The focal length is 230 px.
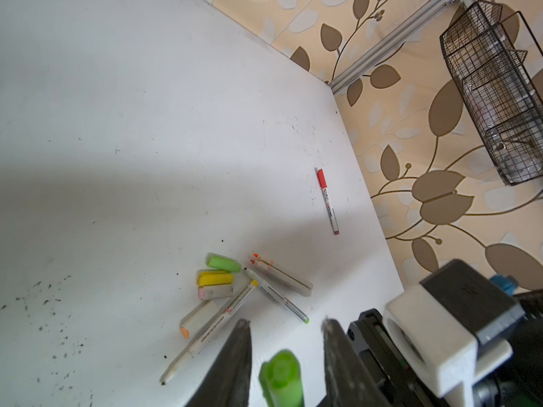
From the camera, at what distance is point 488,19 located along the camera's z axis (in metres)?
0.51

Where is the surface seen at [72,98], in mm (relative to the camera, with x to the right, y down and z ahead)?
(-190, -95, 234)

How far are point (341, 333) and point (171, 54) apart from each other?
0.39m

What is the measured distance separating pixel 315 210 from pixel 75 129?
37.0cm

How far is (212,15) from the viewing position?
440 mm

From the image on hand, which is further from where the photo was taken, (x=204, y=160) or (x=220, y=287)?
(x=204, y=160)

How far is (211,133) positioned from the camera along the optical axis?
33.8 cm

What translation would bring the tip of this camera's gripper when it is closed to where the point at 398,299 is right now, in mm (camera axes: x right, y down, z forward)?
(53, -8, 9)

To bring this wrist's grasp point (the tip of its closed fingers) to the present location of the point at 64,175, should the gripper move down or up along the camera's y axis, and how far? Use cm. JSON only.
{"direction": "up", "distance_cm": 7.4}

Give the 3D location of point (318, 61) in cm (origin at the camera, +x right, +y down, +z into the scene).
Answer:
(15.1, -41.7, 70.4)

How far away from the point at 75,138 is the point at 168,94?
0.13m

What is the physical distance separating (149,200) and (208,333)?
5.62 inches

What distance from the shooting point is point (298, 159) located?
47.9cm

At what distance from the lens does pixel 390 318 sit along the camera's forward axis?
0.10m

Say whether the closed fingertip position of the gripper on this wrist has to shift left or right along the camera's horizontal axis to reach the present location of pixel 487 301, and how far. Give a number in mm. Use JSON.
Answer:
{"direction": "right", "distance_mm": 86}

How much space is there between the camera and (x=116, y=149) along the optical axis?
0.24 metres

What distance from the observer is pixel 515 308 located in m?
0.09

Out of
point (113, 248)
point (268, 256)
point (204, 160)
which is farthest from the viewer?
point (268, 256)

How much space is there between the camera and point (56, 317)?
0.18 meters

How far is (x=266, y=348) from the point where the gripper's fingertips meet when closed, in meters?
0.23

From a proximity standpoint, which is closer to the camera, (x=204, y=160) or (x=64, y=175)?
(x=64, y=175)

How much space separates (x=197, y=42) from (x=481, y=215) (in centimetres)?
76.5

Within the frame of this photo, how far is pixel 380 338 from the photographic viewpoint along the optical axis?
0.516 feet

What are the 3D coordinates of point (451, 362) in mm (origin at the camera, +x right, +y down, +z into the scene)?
(71, 58, 83)

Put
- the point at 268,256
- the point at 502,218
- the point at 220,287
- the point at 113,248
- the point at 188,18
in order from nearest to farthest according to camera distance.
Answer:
the point at 113,248 → the point at 220,287 → the point at 268,256 → the point at 188,18 → the point at 502,218

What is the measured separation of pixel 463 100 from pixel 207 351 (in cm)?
74.8

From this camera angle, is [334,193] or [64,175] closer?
[64,175]
